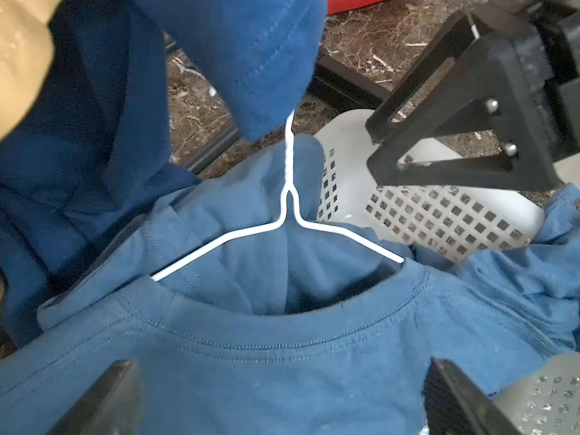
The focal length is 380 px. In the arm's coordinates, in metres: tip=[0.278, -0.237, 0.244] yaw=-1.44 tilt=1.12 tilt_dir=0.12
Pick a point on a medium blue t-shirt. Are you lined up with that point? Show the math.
Medium blue t-shirt: pixel (285, 342)
Spot straight below the gripper: (279, 433)
Gap right in the picture ≈ 0.003 m
Gap up in the picture ≈ 0.041 m
Picture right, in the arm's axes = (cos(yaw), sin(yaw)) = (cos(-1.44), sin(-1.44)) = (0.130, -0.991)
Picture up, in the arm's axes = (-sin(yaw), cos(yaw)) = (0.991, 0.130)
Move = gap right × picture right + gap up × picture up = 0.003 × (0.130, -0.991) + 0.041 × (0.991, 0.130) = (0.041, 0.002) m
Goal = tip + move = (0.278, -0.237) + (0.041, 0.002) = (0.319, -0.235) m
Length of the move = √(0.041² + 0.002²) = 0.041 m
Lined up (within 0.02 m)? 0.041 ≥ 0.02, so no
